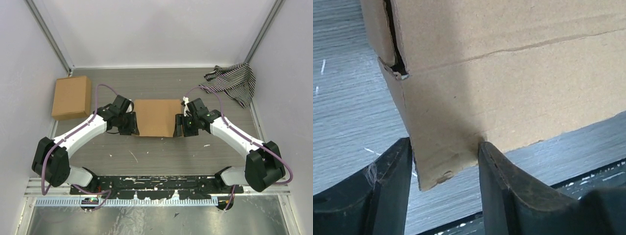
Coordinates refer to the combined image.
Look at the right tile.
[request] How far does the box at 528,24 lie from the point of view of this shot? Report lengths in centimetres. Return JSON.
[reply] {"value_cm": 13.0}
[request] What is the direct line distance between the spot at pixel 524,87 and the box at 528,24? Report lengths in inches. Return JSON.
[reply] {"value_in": 1.2}
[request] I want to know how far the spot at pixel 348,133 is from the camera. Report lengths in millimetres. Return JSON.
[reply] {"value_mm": 216}
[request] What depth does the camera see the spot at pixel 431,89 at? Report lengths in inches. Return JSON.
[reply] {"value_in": 4.9}
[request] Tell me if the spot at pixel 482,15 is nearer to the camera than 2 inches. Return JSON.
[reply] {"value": false}
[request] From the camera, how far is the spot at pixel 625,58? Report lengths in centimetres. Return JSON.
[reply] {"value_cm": 16.4}
